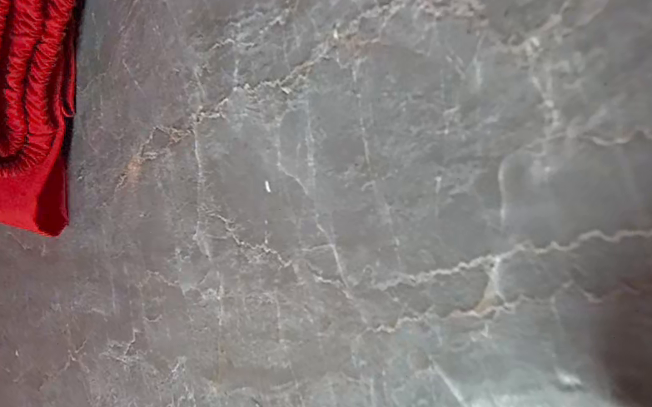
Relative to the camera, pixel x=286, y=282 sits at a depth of 18cm.
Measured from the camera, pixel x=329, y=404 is 17cm away.
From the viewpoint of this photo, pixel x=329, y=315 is 17cm away.
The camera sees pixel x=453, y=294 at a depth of 13cm.
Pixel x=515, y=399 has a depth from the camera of 12cm.
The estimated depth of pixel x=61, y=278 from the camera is 37cm.
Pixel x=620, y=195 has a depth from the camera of 9cm.
